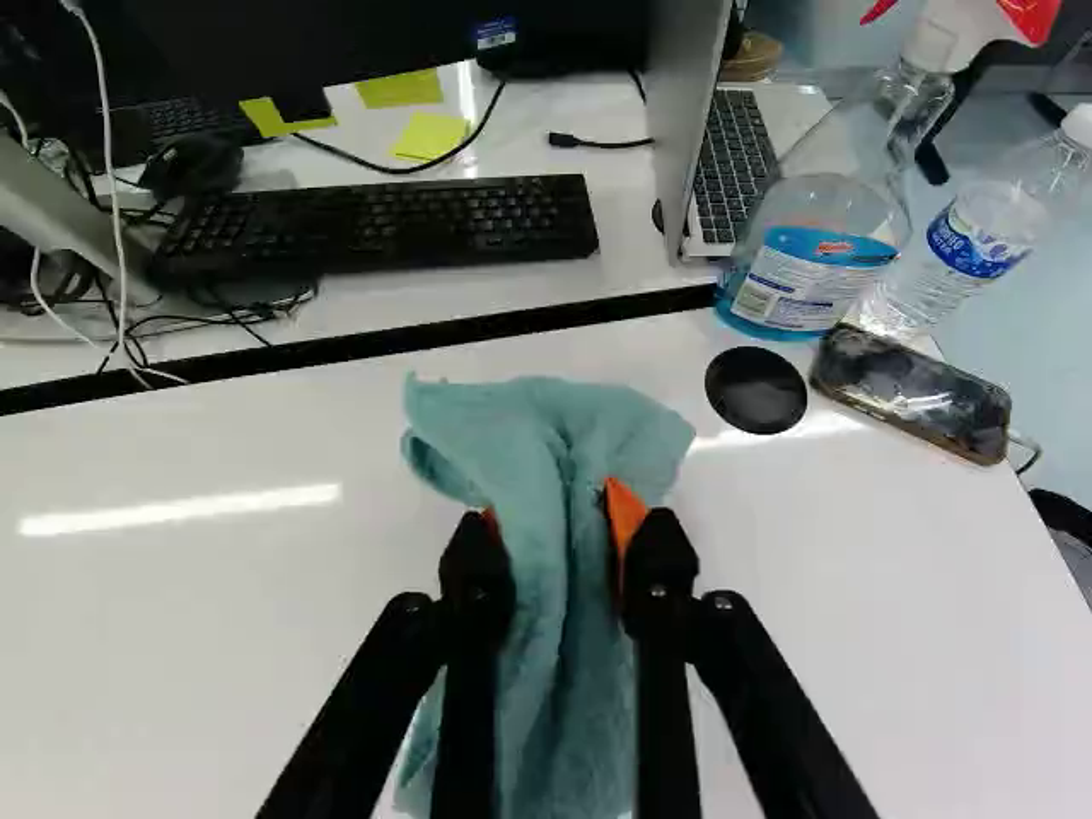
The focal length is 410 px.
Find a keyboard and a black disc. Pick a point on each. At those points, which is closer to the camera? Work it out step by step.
Keyboard: at (393, 220), depth ≈ 41.5 cm
Black disc: at (758, 388), depth ≈ 36.9 cm
Depths: 36.9 < 41.5
Answer: black disc
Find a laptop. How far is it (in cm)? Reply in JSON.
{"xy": [727, 154], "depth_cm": 47.1}
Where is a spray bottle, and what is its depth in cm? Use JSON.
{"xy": [821, 220], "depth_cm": 28.2}
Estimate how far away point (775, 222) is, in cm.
29.9
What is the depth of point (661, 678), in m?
0.100
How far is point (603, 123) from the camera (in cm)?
52.2
